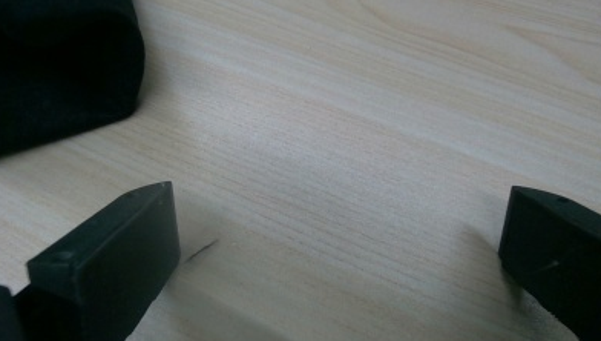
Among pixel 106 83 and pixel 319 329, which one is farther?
pixel 106 83

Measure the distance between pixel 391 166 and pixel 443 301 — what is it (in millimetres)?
44

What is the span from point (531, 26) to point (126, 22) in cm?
16.1

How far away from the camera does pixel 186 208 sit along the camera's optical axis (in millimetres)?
106

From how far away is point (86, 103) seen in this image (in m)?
0.123

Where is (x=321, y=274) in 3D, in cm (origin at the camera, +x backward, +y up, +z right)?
(-9.7, -3.0, 0.6)

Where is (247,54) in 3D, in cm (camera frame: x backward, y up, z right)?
(-13.2, 4.6, -2.1)

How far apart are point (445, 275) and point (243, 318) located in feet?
0.193

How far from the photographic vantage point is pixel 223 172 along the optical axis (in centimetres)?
11.2

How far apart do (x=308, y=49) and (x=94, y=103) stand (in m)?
0.083

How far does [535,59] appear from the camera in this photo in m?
0.130

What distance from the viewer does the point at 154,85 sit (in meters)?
0.129

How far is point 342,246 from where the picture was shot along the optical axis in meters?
0.100

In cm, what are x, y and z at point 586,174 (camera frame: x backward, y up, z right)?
(-10.7, -0.1, 9.5)

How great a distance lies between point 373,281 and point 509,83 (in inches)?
3.65

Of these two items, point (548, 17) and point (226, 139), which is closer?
point (226, 139)

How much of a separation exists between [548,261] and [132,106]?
0.133 m

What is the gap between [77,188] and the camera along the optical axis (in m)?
0.110

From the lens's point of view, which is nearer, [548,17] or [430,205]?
[430,205]

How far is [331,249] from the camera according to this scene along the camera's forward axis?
0.100m

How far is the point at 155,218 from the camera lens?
71mm

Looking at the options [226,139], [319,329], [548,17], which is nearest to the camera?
[319,329]

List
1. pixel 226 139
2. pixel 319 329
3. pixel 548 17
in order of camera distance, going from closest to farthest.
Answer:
1. pixel 319 329
2. pixel 226 139
3. pixel 548 17
